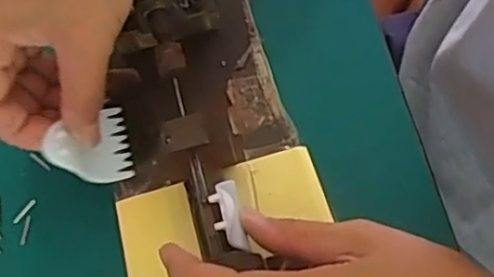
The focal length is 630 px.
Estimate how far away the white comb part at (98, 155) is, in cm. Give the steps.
Opposite edges: (39, 152), (130, 152)
Physical span ≈ 4.8 cm
Apparent span = 130 − 39 = 91 px
Distance from the camera = focal length × physical span / apparent span = 630 × 4.8 / 91 = 33.2 cm
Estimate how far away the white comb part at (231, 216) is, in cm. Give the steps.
Opposite edges: (223, 179), (246, 254)
Physical span ≈ 3.6 cm
Apparent span = √((246 − 223)² + (254 − 179)²) = 78 px
Distance from the camera = focal length × physical span / apparent span = 630 × 3.6 / 78 = 29.1 cm
